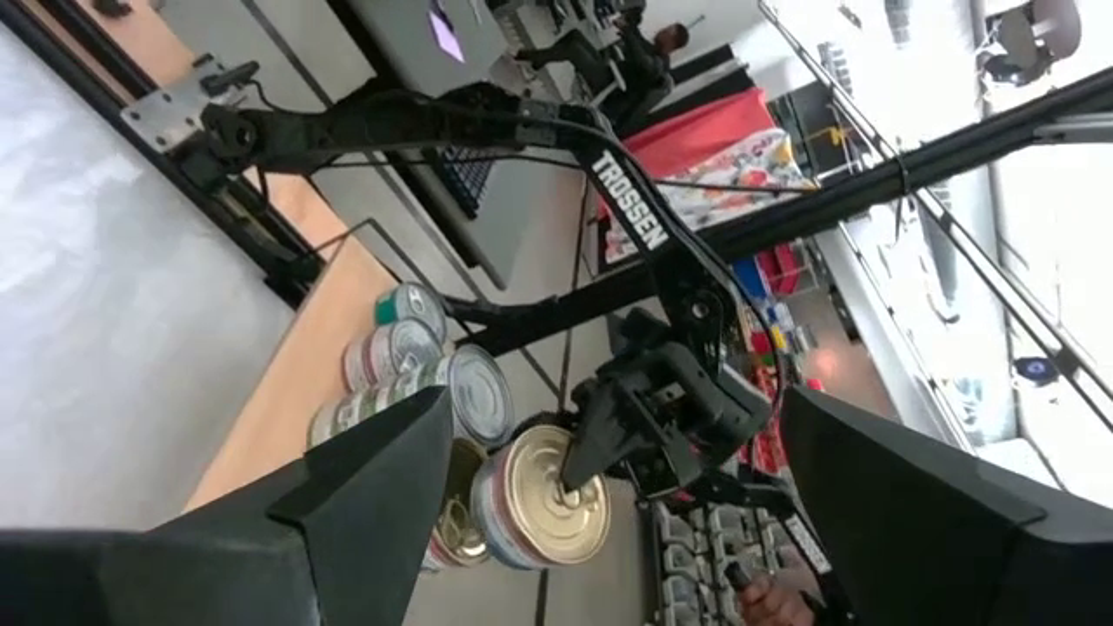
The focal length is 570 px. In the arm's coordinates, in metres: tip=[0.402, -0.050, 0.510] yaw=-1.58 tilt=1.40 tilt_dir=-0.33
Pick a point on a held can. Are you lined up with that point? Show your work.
Held can: at (553, 496)
Going straight down, the gripper lands: left of the picture
Gap right in the picture ≈ 0.207 m
Gap up in the picture ≈ 0.136 m
Picture right, in the arm's axes = (cos(yaw), sin(yaw)) = (cos(-1.58), sin(-1.58)) = (-0.009, -1.000)
Picture up, in the arm's axes = (-sin(yaw), cos(yaw)) = (1.000, -0.009)
Move = gap right × picture right + gap up × picture up = 0.207 × (-0.009, -1.000) + 0.136 × (1.000, -0.009) = (0.134, -0.208) m
Target = tip + move = (0.402, -0.050) + (0.134, -0.208) = (0.536, -0.258) m
Length of the move = √(0.134² + (-0.208)²) = 0.247 m
Lined up (within 0.02 m)? 0.247 ≥ 0.02, so no
